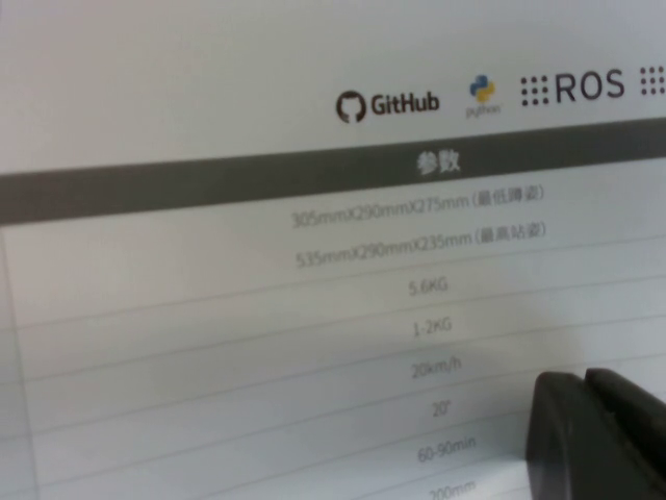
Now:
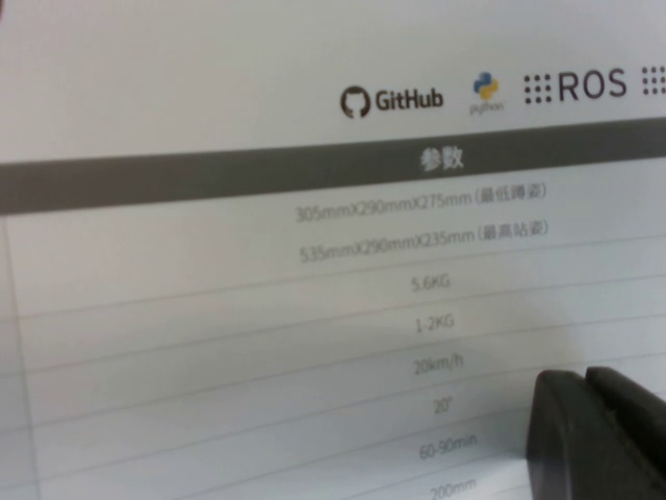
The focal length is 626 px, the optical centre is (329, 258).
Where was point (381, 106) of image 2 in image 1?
[377, 111]
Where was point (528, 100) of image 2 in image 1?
[524, 102]
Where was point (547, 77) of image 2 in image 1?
[544, 79]
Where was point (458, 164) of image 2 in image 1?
[455, 167]
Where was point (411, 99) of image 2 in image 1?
[407, 103]
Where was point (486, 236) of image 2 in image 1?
[483, 239]
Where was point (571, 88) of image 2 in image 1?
[568, 89]
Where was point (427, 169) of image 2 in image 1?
[423, 172]
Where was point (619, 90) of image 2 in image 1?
[617, 90]
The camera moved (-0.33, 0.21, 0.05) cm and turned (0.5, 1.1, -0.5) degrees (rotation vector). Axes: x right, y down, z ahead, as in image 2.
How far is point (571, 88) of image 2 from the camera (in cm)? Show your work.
Same point in image 1: (568, 89)
Lens distortion: small
Without the rotation = (568, 89) rotated by (-0.5, -1.1, 0.5) degrees = (555, 98)
Shift in x = 555 − 571 = -16 px
Pixels from centre = 555 − 329 = 226 px
Depth = (focal length × move right − pixels from centre × move ahead) / shift = (626 × (-0.33) − 226 × 0.05) / (-16) = (-206.58 − 11.3) / (-16) = -217.88 / (-16) = 13.6 cm
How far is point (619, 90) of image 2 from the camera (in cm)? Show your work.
Same point in image 1: (617, 90)
Lens distortion: small
Without the rotation = (617, 90) rotated by (-0.5, -1.1, 0.5) degrees = (603, 100)
Shift in x = 603 − 619 = -16 px
Pixels from centre = 603 − 329 = 274 px
Depth = (focal length × move right − pixels from centre × move ahead) / shift = (626 × (-0.33) − 274 × 0.05) / (-16) = (-206.58 − 13.7) / (-16) = -220.28 / (-16) = 13.8 cm
